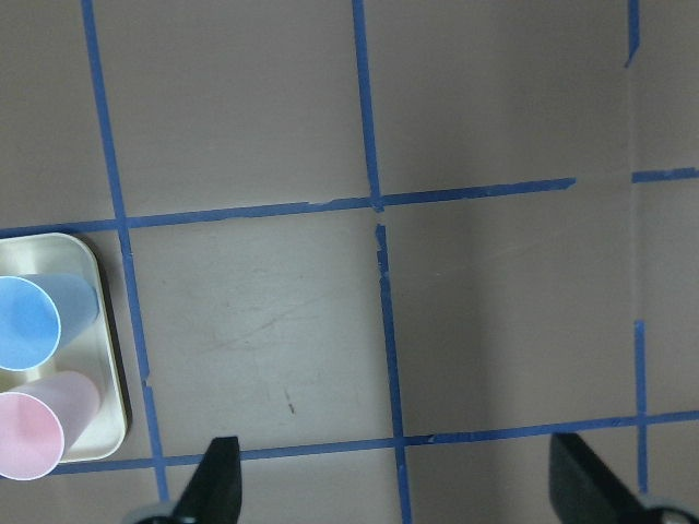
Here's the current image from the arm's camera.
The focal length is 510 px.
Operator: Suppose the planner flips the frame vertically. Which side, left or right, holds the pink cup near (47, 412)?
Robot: Left.
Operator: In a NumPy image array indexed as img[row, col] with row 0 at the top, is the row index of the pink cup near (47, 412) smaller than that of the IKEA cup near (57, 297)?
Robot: No.
